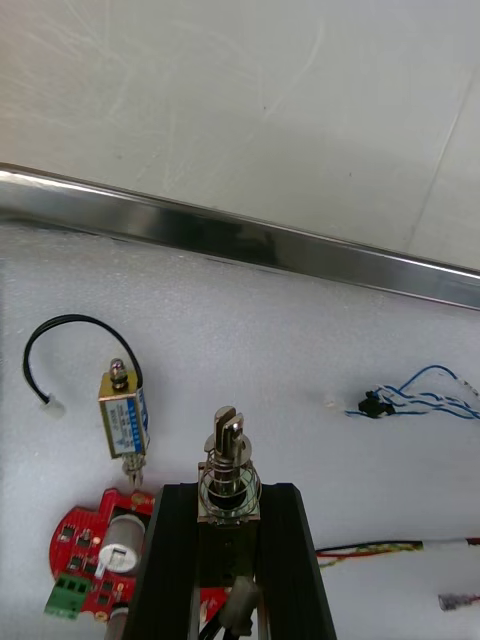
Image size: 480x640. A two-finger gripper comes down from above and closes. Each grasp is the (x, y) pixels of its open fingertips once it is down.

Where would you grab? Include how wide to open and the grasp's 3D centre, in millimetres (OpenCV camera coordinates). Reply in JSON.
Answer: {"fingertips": [[79, 405], [174, 397]], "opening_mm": 36, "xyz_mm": [-39, 35, 150]}

